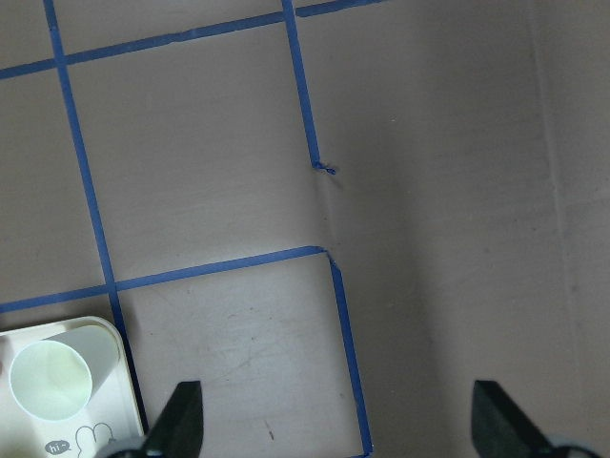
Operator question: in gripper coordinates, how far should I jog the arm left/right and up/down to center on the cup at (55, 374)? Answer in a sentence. Move 266 millimetres to the left and 116 millimetres down.
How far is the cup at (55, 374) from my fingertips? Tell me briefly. 398 millimetres from the fingertips.
